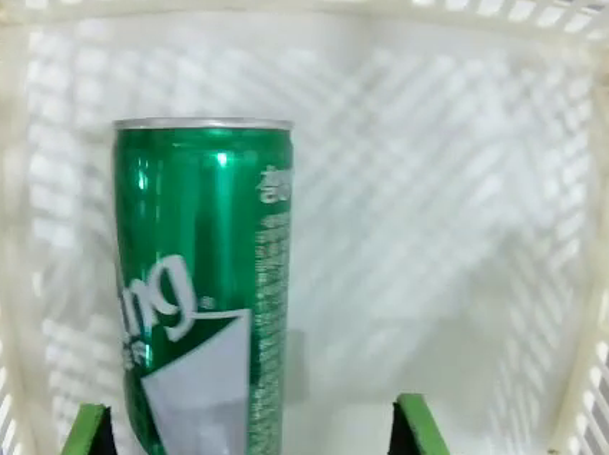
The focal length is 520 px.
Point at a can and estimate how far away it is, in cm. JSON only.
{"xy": [202, 183], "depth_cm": 12.7}
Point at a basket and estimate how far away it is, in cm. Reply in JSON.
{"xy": [492, 83], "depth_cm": 16.6}
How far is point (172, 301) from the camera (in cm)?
13.7
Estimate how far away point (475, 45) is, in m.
0.162
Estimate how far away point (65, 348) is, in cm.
19.0
